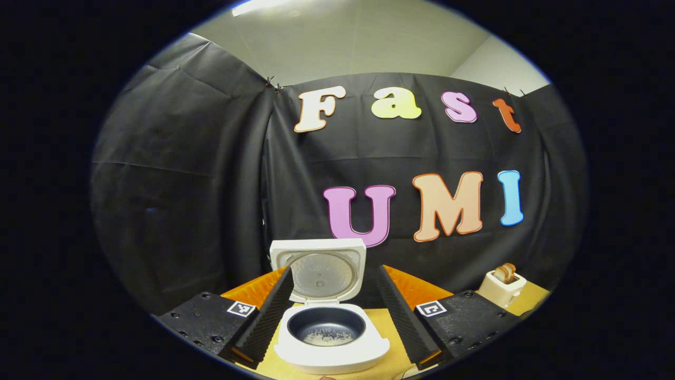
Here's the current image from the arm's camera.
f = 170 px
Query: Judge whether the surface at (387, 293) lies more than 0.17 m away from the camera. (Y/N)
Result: N
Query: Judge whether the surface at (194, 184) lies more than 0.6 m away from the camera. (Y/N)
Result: N
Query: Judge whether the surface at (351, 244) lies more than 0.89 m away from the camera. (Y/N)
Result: N
